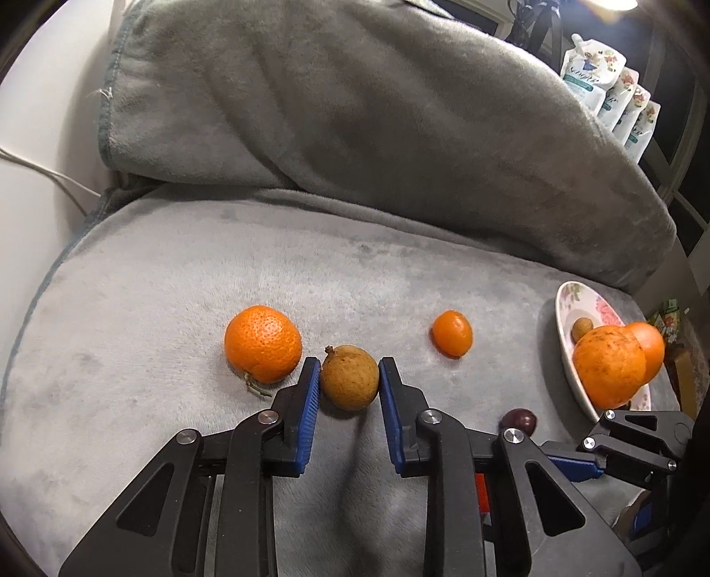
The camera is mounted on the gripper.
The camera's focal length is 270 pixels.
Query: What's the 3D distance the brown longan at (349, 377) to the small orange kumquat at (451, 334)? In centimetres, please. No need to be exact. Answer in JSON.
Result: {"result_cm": 8}
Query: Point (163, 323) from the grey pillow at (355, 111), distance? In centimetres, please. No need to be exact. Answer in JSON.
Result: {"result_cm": 19}
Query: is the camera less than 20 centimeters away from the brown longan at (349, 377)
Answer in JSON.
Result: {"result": true}
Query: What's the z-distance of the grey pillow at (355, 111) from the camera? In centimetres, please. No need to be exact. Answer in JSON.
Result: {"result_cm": 17}
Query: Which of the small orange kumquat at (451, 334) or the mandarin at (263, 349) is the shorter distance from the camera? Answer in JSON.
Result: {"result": "mandarin"}
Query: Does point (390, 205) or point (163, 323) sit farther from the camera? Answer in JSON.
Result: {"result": "point (390, 205)"}
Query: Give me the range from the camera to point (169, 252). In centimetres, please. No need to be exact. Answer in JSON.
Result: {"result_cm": 16}
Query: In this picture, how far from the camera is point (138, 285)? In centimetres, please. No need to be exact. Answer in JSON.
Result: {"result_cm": 14}
